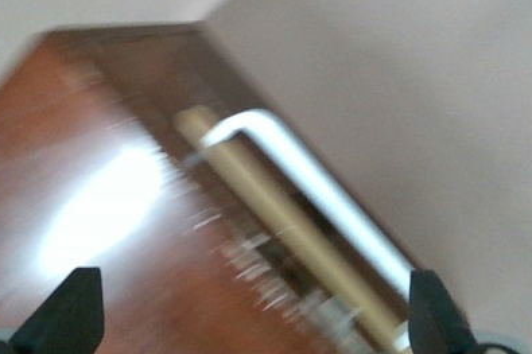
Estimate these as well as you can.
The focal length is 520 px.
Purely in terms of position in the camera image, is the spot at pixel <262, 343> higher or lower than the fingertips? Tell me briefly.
In the camera image, the spot at pixel <262, 343> appears lower than the fingertips.

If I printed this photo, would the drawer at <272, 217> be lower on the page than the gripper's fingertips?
No.

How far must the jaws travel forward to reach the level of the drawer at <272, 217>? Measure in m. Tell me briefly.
0.126 m or so.

